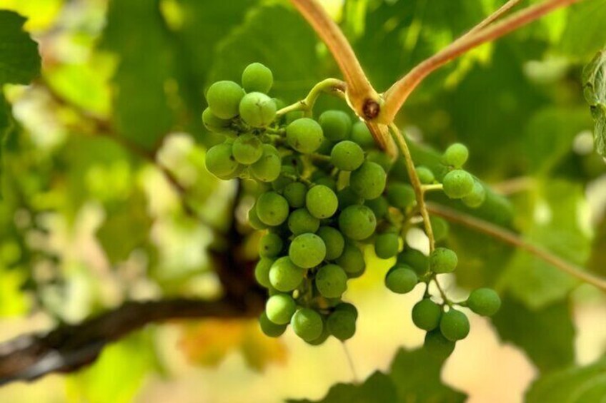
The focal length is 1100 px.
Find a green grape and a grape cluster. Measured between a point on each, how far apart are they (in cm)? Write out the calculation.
Green grape: at (304, 135), depth ~ 33.6 cm
Grape cluster: at (331, 212), depth ~ 34.3 cm
Difference in the image plane ~ 2.5 cm
Depth difference = 34.3 - 33.6 = 0.7 cm
Distance = sqrt(difference in the image plane**2 + depth difference**2) = sqrt(2.5**2 + 0.7**2) = 2.6 cm
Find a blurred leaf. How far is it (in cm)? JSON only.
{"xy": [229, 341], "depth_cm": 70.0}
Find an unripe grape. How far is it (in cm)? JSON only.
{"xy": [224, 99], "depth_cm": 32.5}
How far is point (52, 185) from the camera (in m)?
0.64
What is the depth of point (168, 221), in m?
0.68
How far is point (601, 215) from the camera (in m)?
0.71
